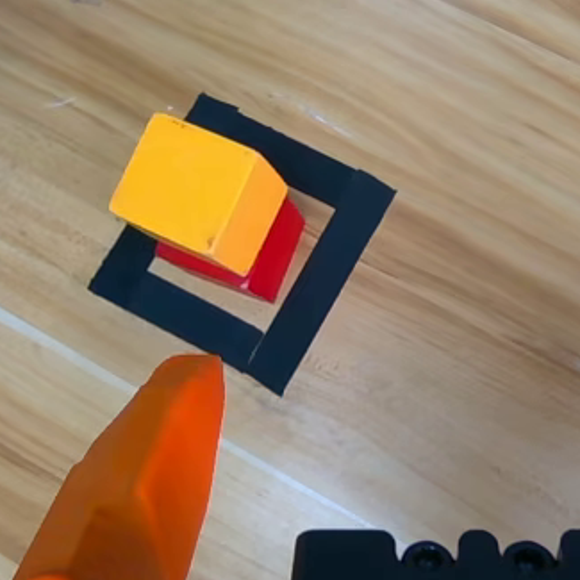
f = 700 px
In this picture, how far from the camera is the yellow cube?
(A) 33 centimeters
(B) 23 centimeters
(B) 23 centimeters
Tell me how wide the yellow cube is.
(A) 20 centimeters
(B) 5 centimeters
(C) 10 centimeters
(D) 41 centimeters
(B) 5 centimeters
